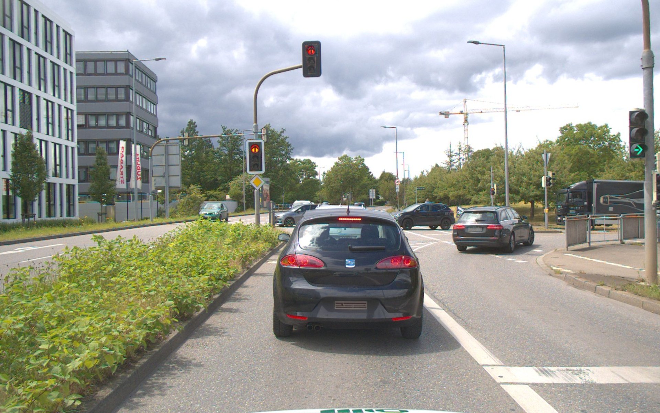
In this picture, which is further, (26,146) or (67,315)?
(26,146)

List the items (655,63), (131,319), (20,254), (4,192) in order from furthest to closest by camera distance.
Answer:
1. (4,192)
2. (20,254)
3. (655,63)
4. (131,319)

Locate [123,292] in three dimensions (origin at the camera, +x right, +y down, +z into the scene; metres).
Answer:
(-2.37, 0.95, 6.23)

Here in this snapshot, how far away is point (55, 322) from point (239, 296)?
14.7ft

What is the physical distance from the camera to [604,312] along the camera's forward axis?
26.9 feet

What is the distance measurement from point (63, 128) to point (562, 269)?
166 feet

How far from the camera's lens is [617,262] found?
14594 millimetres

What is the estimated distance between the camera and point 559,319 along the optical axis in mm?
7591

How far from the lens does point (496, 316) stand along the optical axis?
306 inches

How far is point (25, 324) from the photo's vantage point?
4.52 meters

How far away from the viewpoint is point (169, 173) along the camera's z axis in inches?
1700

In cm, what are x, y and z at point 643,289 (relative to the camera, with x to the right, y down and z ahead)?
(496, 133, 894)

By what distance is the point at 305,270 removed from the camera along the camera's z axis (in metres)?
5.90

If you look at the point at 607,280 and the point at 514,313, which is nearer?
the point at 514,313

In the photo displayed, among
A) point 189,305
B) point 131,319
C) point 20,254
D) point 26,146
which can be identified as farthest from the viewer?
point 26,146

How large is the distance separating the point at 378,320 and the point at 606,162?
6541cm

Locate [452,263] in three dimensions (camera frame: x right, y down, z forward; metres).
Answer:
(3.16, 1.53, 14.89)

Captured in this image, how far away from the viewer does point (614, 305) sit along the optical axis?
8661 mm

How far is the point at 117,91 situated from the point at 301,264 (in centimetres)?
7437

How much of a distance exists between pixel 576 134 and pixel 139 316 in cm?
6699

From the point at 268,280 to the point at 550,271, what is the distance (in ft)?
21.8

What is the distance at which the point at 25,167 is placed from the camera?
35323 millimetres

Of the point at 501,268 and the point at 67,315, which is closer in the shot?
the point at 67,315
